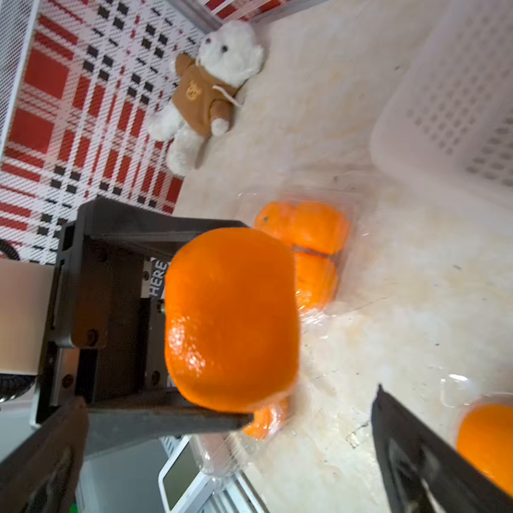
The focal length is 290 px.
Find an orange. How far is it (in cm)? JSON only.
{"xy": [231, 325], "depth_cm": 9.6}
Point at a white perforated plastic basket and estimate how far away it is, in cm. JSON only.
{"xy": [502, 131], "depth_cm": 27.4}
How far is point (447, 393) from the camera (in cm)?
27.0
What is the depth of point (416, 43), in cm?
35.9
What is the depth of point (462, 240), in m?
0.28
